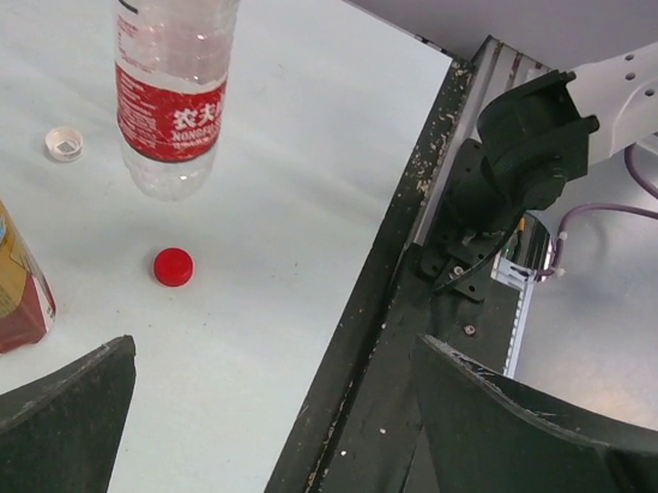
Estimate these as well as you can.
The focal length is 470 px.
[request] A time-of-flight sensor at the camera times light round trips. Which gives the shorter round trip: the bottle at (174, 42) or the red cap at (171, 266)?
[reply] the bottle
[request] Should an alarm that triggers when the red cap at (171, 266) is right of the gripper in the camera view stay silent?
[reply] yes
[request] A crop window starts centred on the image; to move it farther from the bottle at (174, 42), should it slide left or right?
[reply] right
